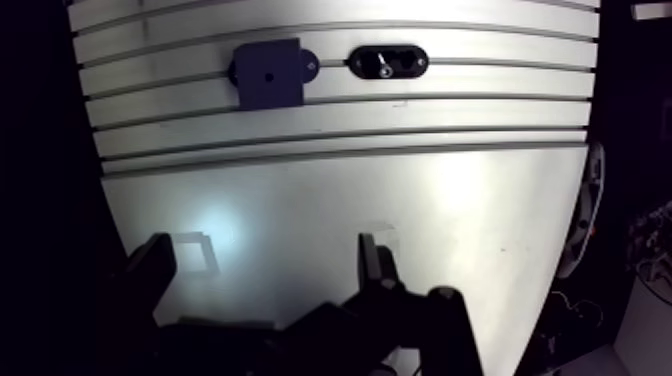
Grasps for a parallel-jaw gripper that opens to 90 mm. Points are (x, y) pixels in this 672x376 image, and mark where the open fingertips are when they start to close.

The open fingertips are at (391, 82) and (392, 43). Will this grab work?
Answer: Yes

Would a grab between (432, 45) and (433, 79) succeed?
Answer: No

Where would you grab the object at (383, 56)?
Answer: [[391, 45], [392, 81]]

